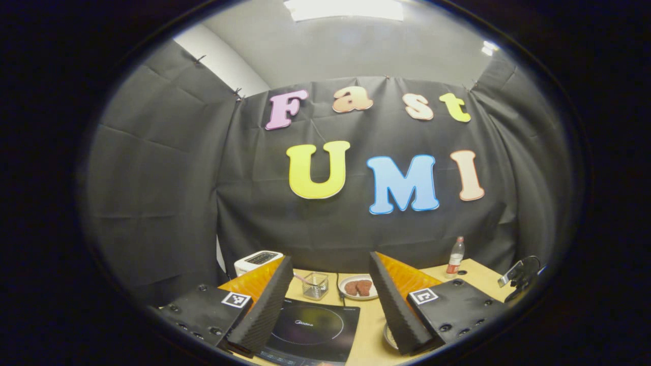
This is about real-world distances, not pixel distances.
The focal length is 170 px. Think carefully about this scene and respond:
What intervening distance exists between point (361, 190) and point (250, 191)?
2.143 feet

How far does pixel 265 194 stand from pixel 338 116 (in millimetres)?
702

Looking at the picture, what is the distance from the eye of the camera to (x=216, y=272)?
2.436ft

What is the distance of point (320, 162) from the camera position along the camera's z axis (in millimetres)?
893

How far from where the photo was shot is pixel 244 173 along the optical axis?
96.1 centimetres

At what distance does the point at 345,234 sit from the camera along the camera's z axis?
80.2 centimetres

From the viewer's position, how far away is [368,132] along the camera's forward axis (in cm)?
86.9

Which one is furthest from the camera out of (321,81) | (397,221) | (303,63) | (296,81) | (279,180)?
(296,81)

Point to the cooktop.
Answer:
(310, 331)

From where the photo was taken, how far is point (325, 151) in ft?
2.94

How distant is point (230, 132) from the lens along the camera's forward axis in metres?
1.03

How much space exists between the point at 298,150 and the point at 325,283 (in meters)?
0.80

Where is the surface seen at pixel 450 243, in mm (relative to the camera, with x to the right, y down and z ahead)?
(687, 361, 643)

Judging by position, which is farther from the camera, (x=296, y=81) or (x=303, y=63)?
(x=296, y=81)

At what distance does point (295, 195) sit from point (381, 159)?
20.37 inches

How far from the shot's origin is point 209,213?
32.77 inches

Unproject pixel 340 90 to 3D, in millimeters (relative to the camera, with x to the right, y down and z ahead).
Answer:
(106, -756, 960)

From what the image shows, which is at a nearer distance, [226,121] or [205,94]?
[205,94]
